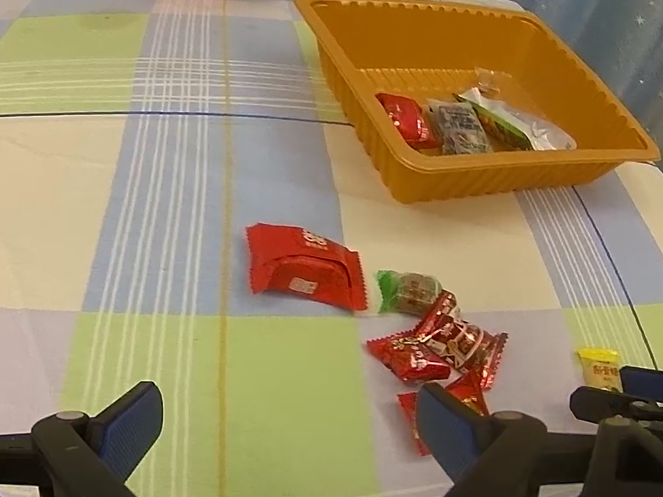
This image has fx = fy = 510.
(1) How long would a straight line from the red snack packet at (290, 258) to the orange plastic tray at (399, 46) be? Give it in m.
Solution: approximately 0.271 m
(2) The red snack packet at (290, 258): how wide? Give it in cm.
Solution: approximately 3.4 cm
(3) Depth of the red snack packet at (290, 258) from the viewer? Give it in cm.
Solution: approximately 26.6 cm
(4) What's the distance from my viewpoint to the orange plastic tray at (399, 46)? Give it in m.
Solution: approximately 0.426 m
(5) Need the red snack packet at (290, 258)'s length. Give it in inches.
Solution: approximately 2.5 in
